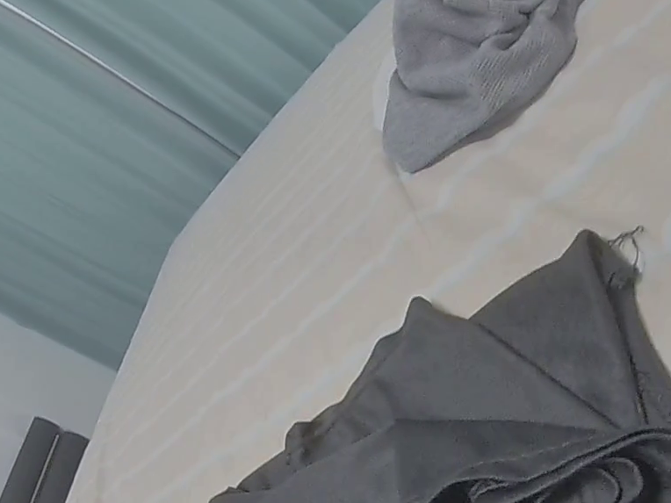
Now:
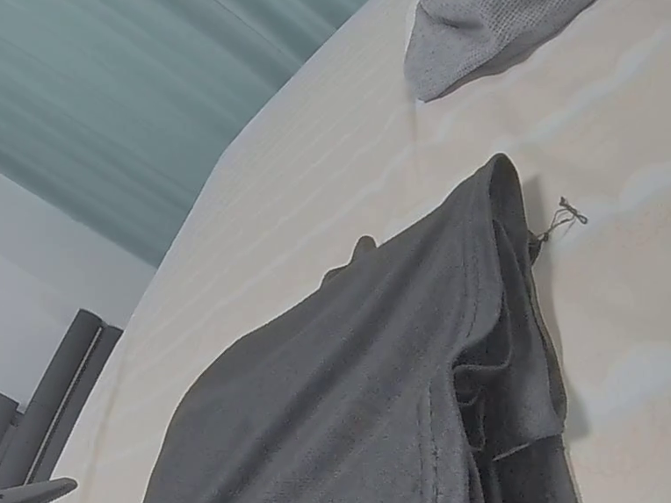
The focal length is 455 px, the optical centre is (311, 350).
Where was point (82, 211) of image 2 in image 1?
[28, 317]
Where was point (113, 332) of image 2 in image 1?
[75, 439]
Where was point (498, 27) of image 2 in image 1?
[488, 95]
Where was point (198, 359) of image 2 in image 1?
[203, 459]
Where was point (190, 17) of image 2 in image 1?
[126, 114]
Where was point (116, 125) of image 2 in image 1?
[58, 226]
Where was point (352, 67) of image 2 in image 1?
[306, 148]
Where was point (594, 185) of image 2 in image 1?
[633, 232]
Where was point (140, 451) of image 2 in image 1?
out of view
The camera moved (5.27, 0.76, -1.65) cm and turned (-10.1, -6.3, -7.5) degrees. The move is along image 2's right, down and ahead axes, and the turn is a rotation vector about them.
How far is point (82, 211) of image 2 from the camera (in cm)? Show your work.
Match in image 1: (28, 317)
Lens distortion: too large to triangulate
Depth by eye ≈ 239.4 cm
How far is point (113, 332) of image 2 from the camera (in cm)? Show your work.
Match in image 1: (75, 439)
Lens distortion: too large to triangulate
Depth by eye ≈ 250.4 cm
